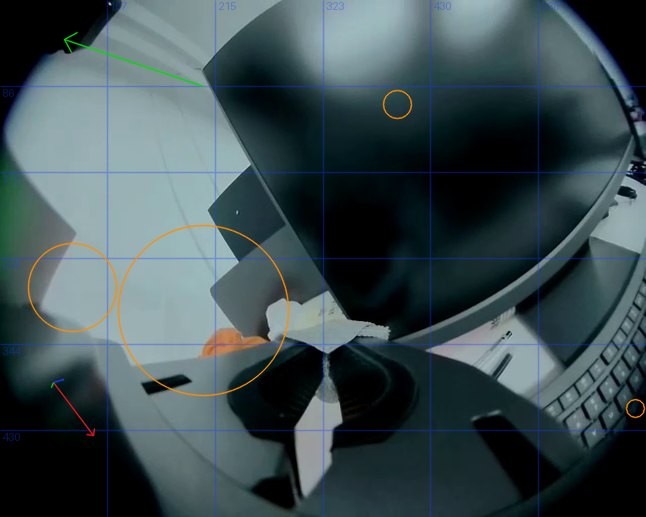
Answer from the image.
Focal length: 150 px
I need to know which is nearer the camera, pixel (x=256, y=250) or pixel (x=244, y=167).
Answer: pixel (x=256, y=250)
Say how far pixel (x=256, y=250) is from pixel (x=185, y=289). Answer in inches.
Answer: 19.1
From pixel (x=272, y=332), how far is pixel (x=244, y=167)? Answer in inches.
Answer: 68.4
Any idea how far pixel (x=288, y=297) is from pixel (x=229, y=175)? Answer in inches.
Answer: 51.9
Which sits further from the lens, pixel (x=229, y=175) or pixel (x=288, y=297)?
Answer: pixel (x=229, y=175)
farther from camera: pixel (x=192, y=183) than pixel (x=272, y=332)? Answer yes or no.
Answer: Yes.
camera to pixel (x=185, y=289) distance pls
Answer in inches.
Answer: 17.8
